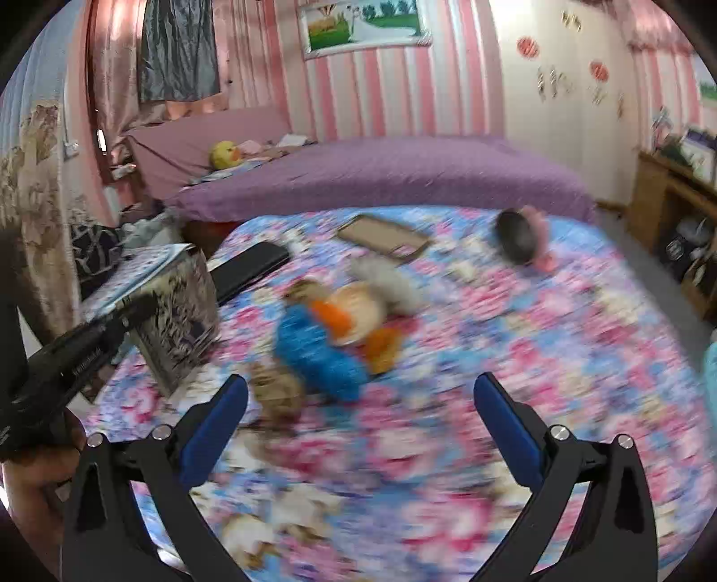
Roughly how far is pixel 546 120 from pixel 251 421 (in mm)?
2630

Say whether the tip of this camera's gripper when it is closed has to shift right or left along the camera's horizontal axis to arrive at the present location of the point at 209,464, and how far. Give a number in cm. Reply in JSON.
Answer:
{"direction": "left", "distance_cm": 5.1}

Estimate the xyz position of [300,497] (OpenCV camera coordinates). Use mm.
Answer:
(-39, 137, 146)

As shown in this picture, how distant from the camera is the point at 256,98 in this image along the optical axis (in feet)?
7.22

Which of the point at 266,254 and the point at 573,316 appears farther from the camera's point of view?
the point at 266,254

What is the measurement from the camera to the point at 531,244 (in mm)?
298

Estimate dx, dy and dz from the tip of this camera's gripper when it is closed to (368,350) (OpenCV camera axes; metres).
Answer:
(0.006, 0.010, 0.093)

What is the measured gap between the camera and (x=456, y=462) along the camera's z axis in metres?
0.15

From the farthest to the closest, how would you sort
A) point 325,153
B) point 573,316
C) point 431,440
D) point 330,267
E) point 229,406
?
point 325,153 → point 330,267 → point 573,316 → point 431,440 → point 229,406

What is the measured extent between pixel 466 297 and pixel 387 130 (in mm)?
2798

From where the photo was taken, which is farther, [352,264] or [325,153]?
[325,153]

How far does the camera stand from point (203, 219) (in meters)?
1.21

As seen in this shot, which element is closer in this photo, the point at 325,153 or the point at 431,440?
the point at 431,440

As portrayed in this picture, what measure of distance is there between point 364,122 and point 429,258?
9.066ft

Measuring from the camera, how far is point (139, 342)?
164 millimetres

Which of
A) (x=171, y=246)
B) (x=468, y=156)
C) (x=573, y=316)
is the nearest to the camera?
(x=573, y=316)

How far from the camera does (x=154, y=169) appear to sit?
1189mm

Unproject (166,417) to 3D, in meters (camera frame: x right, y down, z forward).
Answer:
(-0.184, 0.117, 0.196)

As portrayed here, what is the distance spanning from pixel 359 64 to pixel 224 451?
10.275 feet

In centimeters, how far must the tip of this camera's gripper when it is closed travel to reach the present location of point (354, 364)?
7.7

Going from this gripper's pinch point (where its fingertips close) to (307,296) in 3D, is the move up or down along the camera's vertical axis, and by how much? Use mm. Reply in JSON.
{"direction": "up", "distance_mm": 34}

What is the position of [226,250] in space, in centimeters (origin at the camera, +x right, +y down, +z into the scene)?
(-24.3, -8.1, 46.2)

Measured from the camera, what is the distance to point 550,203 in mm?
815

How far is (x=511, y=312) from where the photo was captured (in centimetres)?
25.9

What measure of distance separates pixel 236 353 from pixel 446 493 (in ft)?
0.76

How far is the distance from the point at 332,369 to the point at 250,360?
4.11 inches

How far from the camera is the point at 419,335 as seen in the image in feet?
0.83
